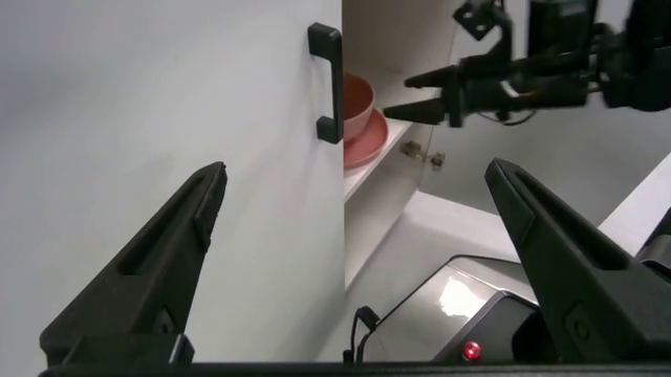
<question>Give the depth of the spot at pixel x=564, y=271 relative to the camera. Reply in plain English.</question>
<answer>I'd say 8.6 cm.</answer>
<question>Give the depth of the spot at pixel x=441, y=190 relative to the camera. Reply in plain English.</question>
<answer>I'd say 83.2 cm.</answer>
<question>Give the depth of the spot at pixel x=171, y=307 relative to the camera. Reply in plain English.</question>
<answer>I'd say 8.3 cm.</answer>
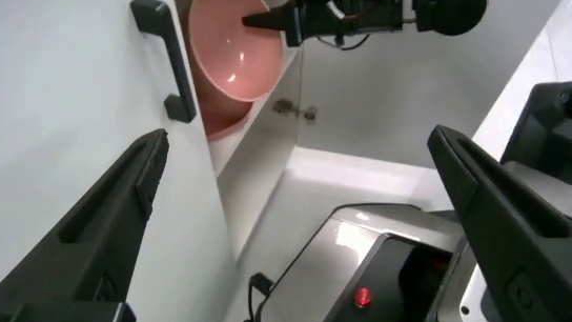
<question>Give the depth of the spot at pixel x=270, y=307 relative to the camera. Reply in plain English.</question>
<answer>I'd say 52.3 cm.</answer>
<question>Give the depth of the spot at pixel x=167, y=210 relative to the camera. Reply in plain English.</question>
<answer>I'd say 32.4 cm.</answer>
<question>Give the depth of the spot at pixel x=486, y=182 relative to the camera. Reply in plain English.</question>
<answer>I'd say 9.9 cm.</answer>
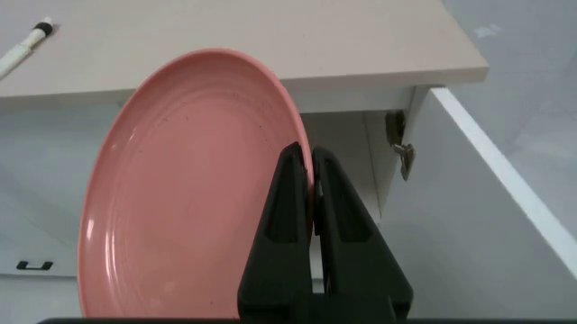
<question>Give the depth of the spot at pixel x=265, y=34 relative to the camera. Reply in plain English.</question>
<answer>I'd say 39.1 cm.</answer>
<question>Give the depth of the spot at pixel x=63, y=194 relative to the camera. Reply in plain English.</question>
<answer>I'd say 54.8 cm.</answer>
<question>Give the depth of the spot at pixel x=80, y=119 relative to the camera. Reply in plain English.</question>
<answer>I'd say 39.1 cm.</answer>
